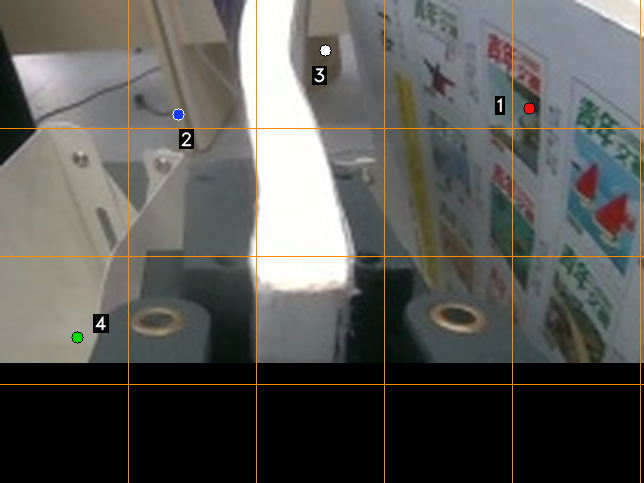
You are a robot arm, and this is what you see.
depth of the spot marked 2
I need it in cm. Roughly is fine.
The spot marked 2 has a depth from the camera of 173 centimeters.
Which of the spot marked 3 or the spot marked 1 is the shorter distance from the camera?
Between the spot marked 3 and the spot marked 1, the lens is nearest to the spot marked 1.
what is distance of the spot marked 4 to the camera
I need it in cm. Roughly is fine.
In camera coordinates, the spot marked 4 has a depth of 34 centimeters.
